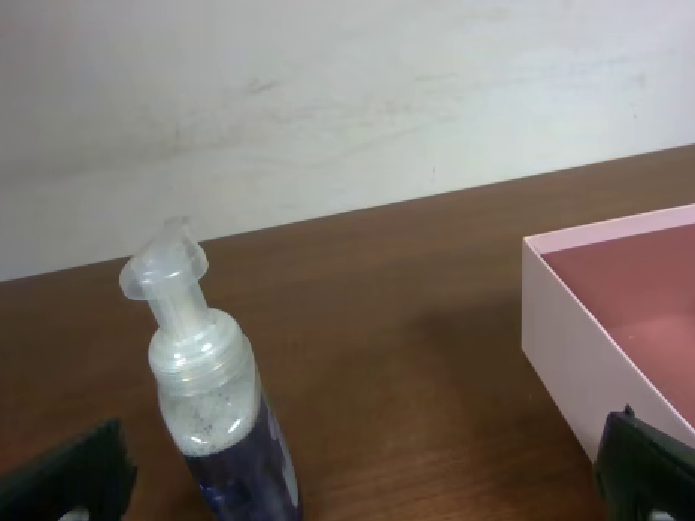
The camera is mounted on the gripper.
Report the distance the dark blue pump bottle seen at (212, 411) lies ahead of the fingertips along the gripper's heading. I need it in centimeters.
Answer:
8 centimeters
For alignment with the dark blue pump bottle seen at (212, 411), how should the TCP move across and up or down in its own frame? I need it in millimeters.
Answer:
64 millimeters left, then 70 millimeters down
